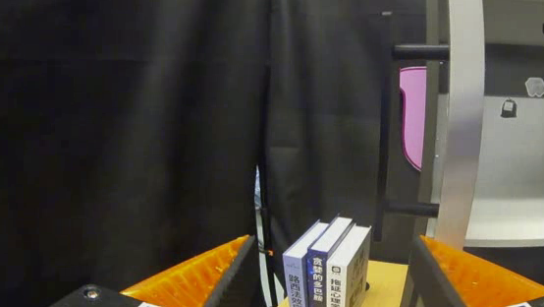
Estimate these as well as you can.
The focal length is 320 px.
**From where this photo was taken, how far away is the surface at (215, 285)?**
110 millimeters

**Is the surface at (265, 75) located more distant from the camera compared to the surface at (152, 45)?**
Yes

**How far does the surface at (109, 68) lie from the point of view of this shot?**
474 millimeters

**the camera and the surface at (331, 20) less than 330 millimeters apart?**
No

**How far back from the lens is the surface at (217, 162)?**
748 millimeters

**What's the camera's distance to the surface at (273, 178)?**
920 millimeters

